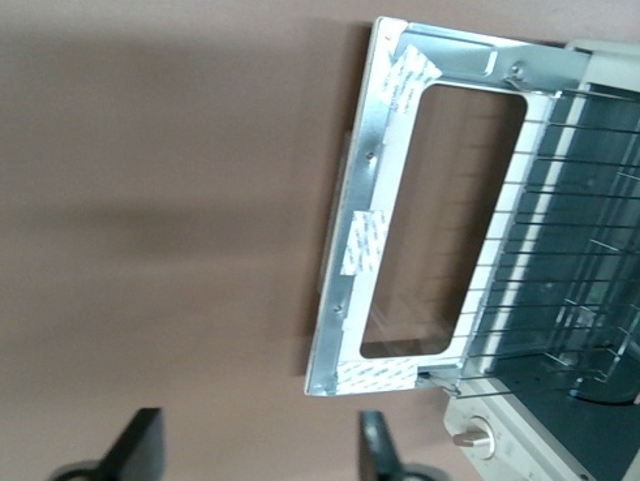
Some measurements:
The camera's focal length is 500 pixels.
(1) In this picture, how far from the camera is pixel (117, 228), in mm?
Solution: 335 millimetres.
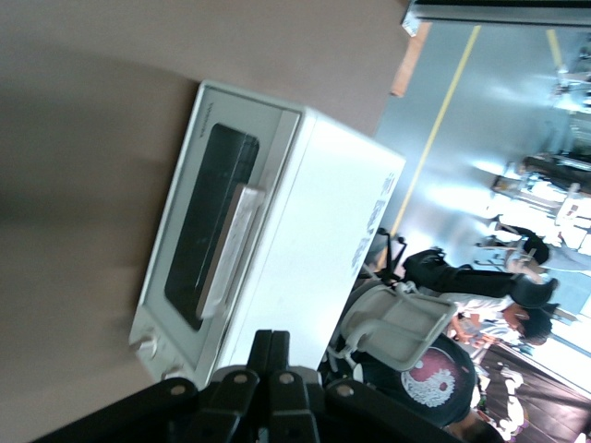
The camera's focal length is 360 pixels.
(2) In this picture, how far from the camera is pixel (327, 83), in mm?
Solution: 592 millimetres.
